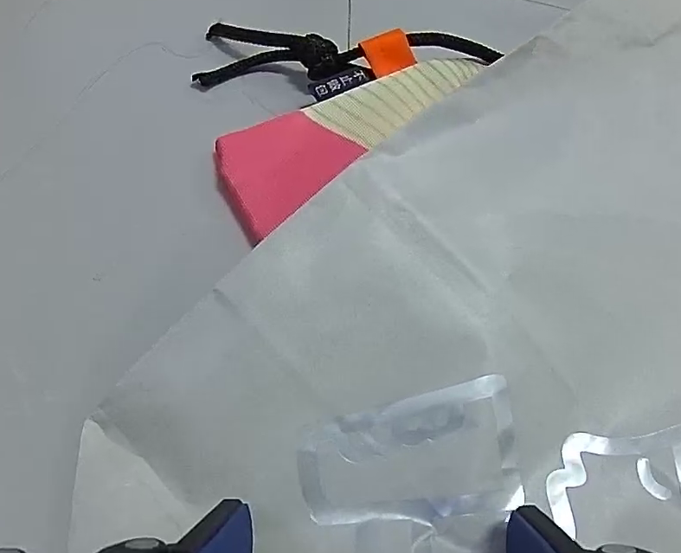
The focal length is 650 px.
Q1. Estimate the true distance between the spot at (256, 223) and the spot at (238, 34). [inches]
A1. 4.3

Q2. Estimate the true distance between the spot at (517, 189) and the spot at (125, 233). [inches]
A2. 5.3

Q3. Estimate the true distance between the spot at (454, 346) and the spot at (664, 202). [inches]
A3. 4.0

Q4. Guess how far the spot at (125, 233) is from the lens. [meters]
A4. 0.222

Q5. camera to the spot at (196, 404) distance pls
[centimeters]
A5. 16.2

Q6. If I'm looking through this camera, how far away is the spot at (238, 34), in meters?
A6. 0.273

